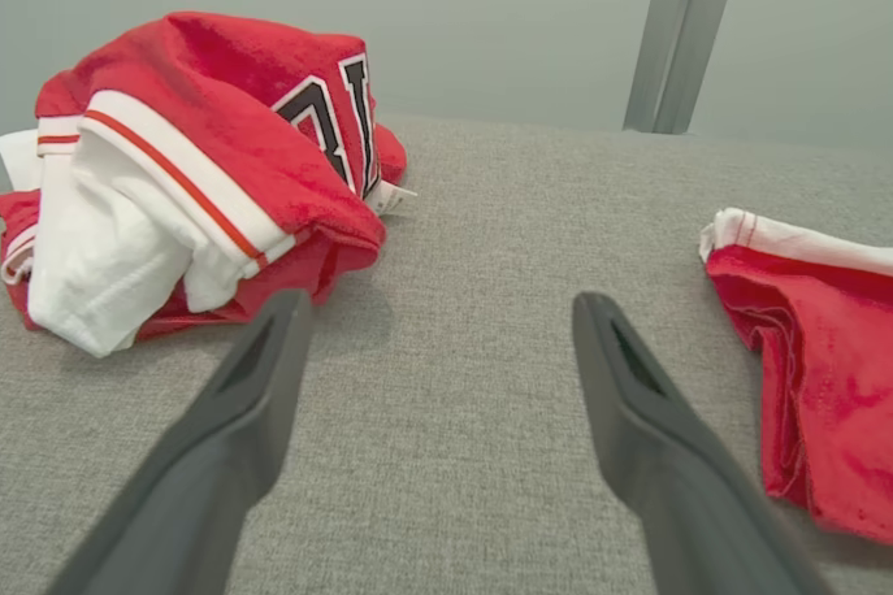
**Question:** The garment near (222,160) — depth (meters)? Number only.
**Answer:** 0.207

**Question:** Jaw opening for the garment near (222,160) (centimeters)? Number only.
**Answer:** 10.7

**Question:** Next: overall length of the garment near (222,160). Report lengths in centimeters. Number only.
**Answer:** 15.7

